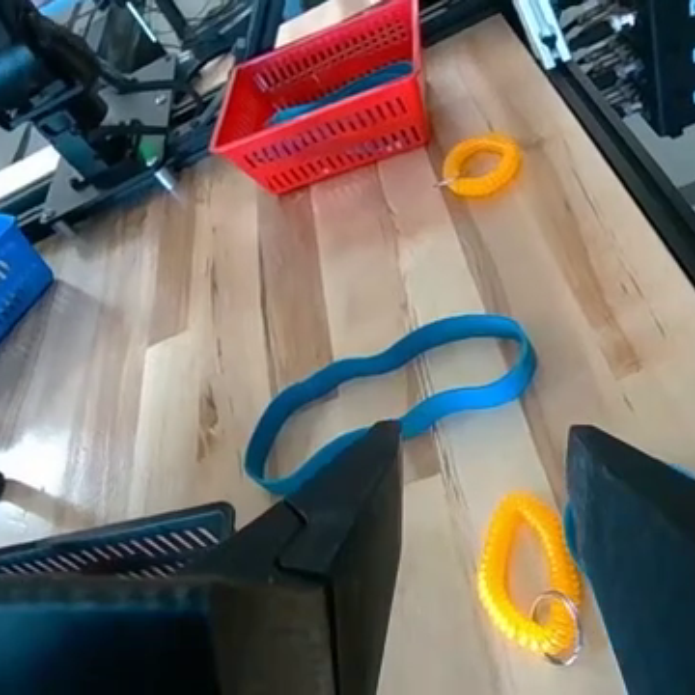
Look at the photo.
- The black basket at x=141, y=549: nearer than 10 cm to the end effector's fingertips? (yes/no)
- No
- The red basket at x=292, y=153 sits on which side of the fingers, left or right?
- Left
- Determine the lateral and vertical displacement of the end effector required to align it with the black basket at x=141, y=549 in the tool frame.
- Left by 13.3 cm and down by 11.6 cm
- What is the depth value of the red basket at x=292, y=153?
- About 42.7 cm
